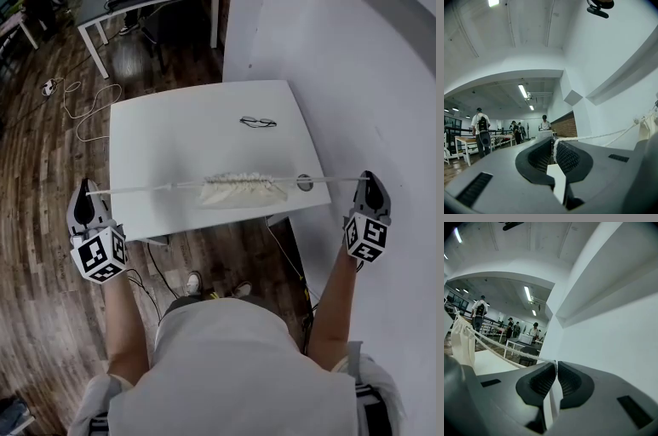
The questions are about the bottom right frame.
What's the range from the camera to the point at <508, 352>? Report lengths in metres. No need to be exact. 2.45
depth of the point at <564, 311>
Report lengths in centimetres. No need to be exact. 69
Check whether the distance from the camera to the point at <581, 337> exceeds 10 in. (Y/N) Y.
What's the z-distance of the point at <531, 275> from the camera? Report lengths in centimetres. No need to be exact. 102
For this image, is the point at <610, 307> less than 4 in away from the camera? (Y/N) N.
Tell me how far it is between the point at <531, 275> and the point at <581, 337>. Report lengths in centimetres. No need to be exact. 143
